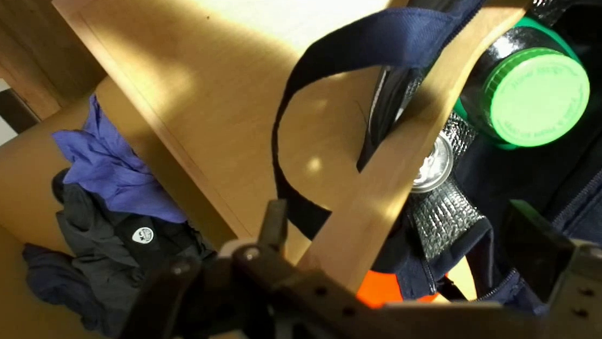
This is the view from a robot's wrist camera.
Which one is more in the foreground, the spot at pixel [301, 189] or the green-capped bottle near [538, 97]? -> the green-capped bottle near [538, 97]
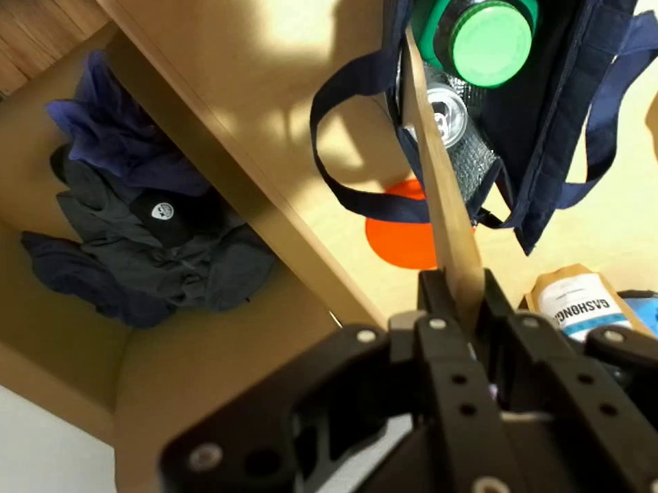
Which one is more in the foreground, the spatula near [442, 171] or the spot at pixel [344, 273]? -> the spatula near [442, 171]
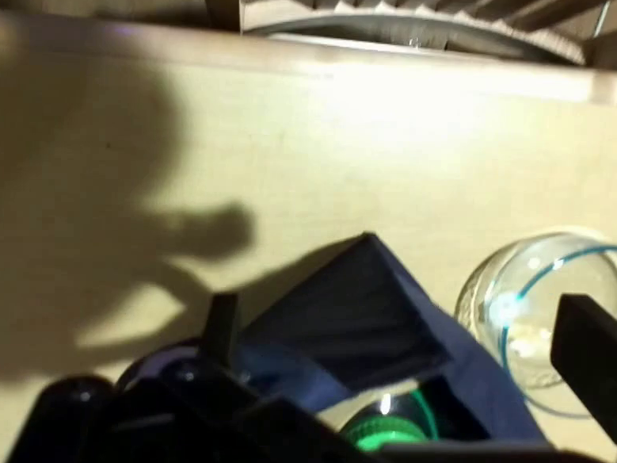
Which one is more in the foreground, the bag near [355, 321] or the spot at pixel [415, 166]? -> the bag near [355, 321]
